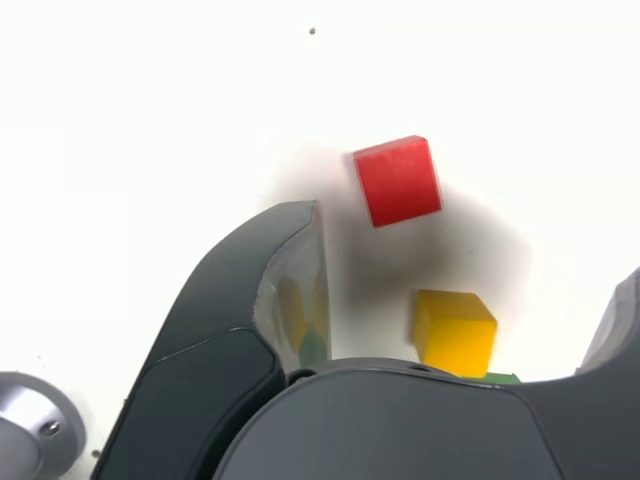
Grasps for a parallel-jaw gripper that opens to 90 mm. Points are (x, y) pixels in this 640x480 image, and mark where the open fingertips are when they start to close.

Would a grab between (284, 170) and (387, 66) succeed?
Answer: No

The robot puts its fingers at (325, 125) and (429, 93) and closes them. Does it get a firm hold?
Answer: No

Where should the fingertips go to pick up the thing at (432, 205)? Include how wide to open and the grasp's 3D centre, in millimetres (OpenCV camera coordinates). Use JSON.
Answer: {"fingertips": [[343, 190], [442, 162]], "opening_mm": 62, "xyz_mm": [46, -39, 236]}

